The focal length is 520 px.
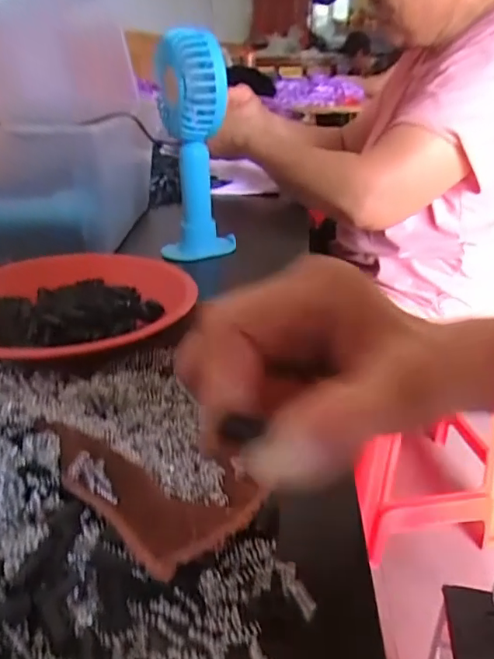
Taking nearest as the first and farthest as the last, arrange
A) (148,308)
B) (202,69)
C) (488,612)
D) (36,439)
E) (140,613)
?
(140,613) < (36,439) < (148,308) < (202,69) < (488,612)

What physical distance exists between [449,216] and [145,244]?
1.513ft

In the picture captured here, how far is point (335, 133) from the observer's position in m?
1.131

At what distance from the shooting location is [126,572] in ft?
0.723

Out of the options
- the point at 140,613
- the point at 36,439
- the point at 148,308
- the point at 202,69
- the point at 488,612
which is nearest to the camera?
the point at 140,613

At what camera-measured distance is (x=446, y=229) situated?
774mm

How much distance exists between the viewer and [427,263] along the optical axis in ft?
2.699

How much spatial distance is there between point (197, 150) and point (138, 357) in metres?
0.282

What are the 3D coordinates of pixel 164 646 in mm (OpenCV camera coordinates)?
(-31, 121, 199)

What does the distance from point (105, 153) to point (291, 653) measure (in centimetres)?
52.9

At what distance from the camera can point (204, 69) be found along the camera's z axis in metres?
0.505

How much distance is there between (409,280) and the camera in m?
0.836

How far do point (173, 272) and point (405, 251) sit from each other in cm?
47.3

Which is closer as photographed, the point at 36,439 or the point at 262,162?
the point at 36,439

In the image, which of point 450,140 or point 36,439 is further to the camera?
point 450,140

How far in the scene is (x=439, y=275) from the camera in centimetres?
82.7

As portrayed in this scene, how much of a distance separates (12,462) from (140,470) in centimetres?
6.8

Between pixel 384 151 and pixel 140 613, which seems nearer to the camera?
pixel 140 613

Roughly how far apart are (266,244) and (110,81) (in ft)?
1.678

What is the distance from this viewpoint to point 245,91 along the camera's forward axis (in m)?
1.021

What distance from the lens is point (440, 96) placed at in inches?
27.08

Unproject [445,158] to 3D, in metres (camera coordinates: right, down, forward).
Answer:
(0.264, -0.228, 0.697)

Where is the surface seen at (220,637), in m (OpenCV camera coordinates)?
(-0.010, 0.118, 0.201)
